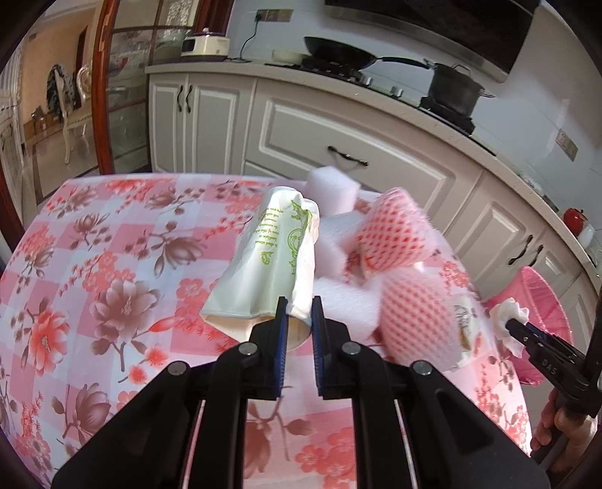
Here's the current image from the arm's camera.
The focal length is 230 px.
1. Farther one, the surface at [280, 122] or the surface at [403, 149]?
The surface at [280, 122].
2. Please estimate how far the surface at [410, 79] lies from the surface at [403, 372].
Roughly 123 cm.
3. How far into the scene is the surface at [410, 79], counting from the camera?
Roughly 80 cm.
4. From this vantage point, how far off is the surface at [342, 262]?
Roughly 23 cm.
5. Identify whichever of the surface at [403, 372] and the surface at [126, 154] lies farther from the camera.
The surface at [126, 154].
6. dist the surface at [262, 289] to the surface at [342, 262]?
Roughly 13 cm.
